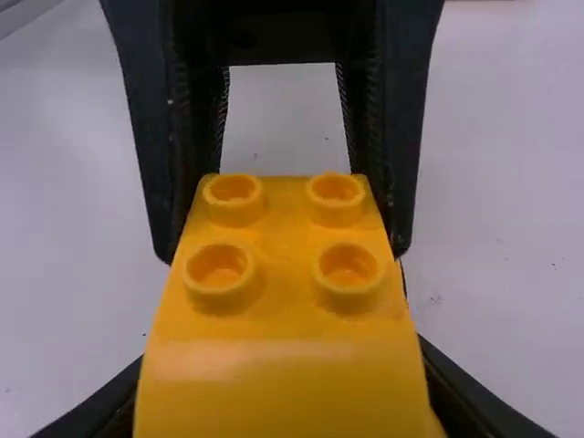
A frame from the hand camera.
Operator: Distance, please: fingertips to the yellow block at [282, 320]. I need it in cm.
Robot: 4.2 centimetres.
